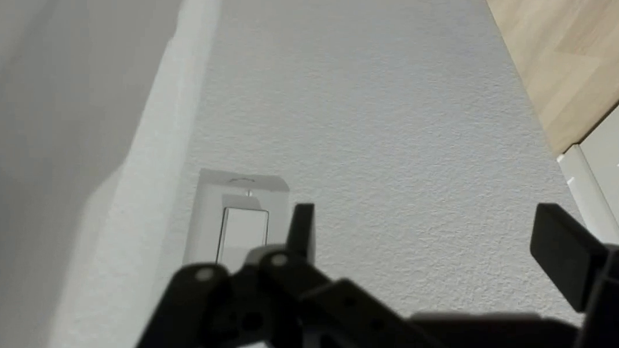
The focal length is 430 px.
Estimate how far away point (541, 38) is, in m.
1.635
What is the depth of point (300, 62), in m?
0.449
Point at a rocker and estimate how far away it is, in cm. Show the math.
Position in the image: (246, 226)
Edges: (220, 237), (266, 242)
Size in the image = √((266 − 220)² + (242 − 237)²) = 46 px
Real size ≈ 3.3 cm
Distance from the camera = focal length × real size ÷ size in the image = 430 × 3.3 ÷ 46 = 30.8 cm
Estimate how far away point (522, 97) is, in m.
0.491
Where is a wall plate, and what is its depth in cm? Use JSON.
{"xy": [206, 220], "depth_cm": 31.6}
